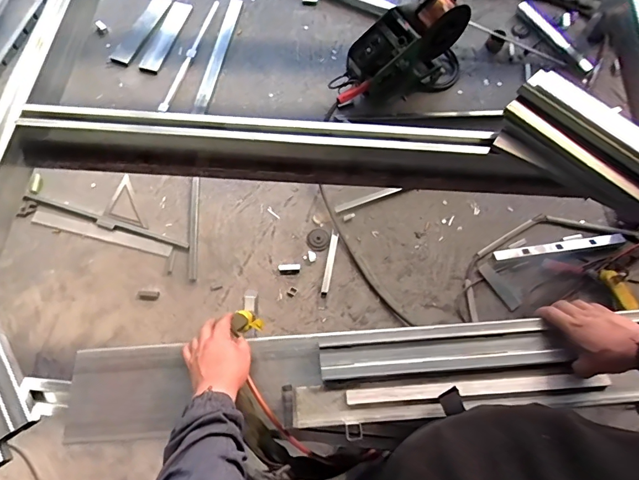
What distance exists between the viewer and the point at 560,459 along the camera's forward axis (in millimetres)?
311

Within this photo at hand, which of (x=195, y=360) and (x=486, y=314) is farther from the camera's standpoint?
(x=486, y=314)

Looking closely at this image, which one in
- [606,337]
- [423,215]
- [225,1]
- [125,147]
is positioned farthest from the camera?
[225,1]

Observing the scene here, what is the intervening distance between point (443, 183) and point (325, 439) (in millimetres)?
620

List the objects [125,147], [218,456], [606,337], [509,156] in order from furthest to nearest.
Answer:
1. [125,147]
2. [509,156]
3. [606,337]
4. [218,456]

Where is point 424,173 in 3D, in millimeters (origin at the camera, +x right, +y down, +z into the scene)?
(245, -155, 966)

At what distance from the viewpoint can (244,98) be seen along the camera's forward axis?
1.841m

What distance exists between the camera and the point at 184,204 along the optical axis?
1710 mm

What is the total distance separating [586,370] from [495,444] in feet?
1.125

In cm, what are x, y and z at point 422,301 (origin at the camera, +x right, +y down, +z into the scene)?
(38.6, 23.1, 154.4)

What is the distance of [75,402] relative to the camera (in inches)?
27.00

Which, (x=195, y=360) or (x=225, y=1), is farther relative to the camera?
(x=225, y=1)

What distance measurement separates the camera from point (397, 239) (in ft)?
5.485

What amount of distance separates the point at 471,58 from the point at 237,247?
150.0 centimetres

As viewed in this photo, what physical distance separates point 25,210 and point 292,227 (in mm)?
1094

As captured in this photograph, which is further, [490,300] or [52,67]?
[490,300]

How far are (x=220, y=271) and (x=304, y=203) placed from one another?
0.442 metres

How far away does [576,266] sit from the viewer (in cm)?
150.7

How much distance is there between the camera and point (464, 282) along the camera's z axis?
1.555 meters

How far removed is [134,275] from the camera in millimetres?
1627

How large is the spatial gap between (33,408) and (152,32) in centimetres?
191.3

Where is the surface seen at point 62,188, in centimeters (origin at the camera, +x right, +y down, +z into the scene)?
(-110.1, -22.2, 176.8)

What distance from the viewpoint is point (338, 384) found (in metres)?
0.656
